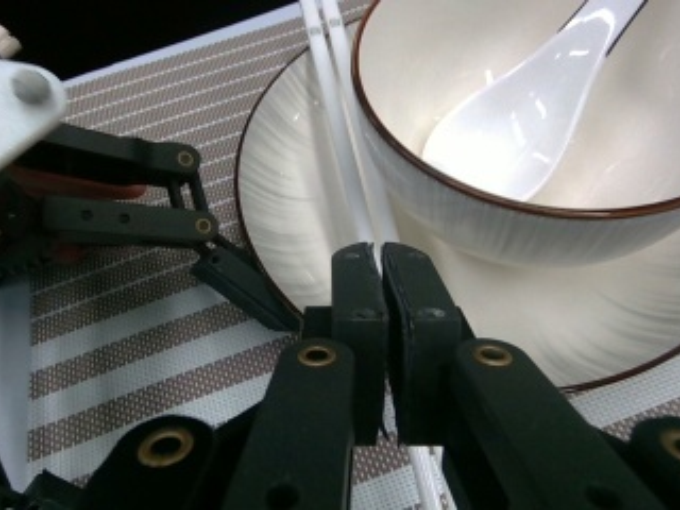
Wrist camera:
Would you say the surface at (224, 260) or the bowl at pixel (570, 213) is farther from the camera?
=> The surface at (224, 260).
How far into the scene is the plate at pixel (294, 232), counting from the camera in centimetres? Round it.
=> 18 centimetres.
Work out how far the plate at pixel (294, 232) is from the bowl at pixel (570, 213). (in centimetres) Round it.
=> 10 centimetres.
